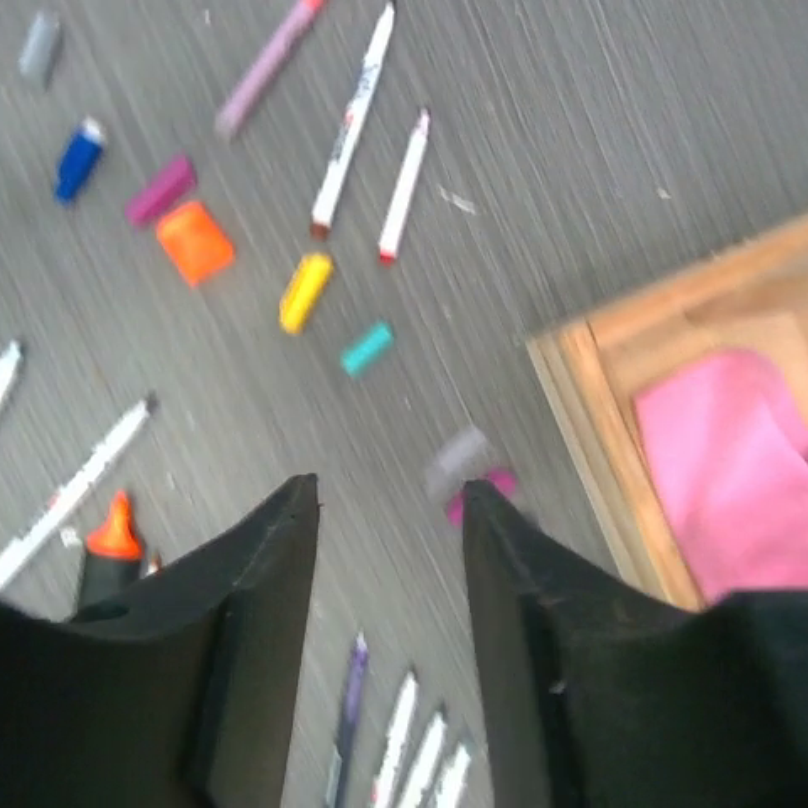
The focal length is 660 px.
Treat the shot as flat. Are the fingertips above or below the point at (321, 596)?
above

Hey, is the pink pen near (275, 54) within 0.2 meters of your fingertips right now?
nope

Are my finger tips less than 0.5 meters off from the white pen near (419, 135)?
yep

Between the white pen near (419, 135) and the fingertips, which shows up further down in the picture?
the fingertips

